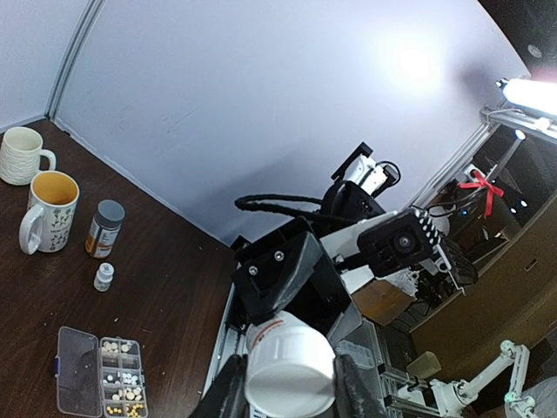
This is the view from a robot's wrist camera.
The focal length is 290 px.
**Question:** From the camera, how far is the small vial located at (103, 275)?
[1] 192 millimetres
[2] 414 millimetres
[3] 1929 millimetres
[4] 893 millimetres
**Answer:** 2

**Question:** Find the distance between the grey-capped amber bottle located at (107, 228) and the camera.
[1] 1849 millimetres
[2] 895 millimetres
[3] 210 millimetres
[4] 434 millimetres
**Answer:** 4

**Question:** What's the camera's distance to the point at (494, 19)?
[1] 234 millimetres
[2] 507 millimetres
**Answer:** 2

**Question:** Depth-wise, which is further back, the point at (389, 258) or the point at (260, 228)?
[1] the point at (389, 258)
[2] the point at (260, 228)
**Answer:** 2

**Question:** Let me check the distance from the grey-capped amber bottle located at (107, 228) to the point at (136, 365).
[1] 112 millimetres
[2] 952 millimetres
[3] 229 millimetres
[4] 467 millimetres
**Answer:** 3

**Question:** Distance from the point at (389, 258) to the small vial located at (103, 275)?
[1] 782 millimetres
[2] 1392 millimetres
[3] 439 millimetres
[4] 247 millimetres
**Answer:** 3

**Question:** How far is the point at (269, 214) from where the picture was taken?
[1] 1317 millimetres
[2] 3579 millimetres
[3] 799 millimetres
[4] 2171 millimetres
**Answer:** 3

